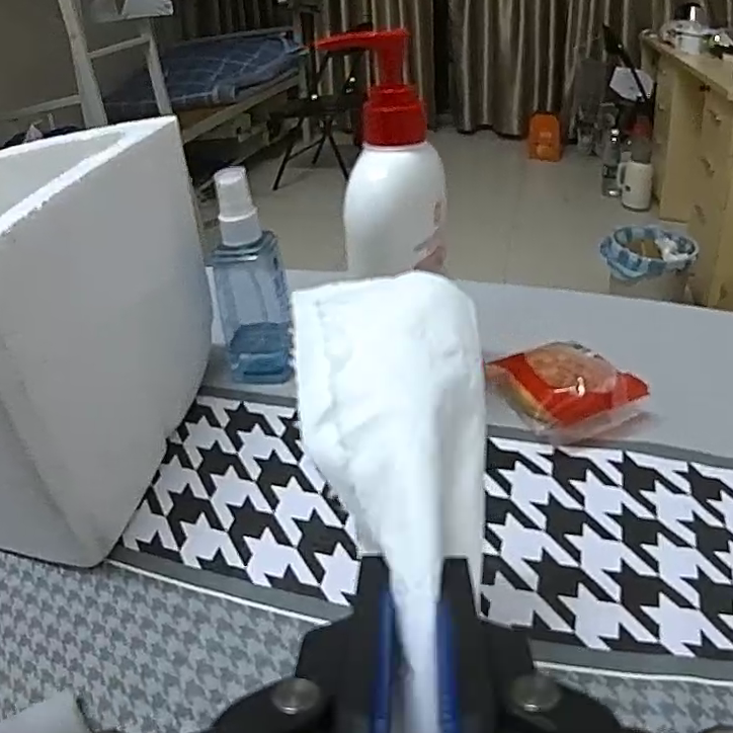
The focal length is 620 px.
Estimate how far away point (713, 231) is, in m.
1.608
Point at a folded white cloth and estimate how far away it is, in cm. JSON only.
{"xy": [403, 413], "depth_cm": 12.2}
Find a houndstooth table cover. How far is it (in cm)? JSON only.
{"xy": [664, 535], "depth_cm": 26.7}
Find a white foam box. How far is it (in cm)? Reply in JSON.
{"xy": [26, 341], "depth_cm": 19.9}
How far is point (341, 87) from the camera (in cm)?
294.0
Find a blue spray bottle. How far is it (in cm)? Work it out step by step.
Location: (248, 293)
Edge pixels: (209, 279), (285, 270)
Span in the image = sqrt((285 - 209)^2 + (279 - 270)^2) = 77 px
True span: about 4.3 cm
Distance from the camera = focal length * true span / span in the image = 620 * 4.3 / 77 = 34.6 cm
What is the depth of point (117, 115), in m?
2.650
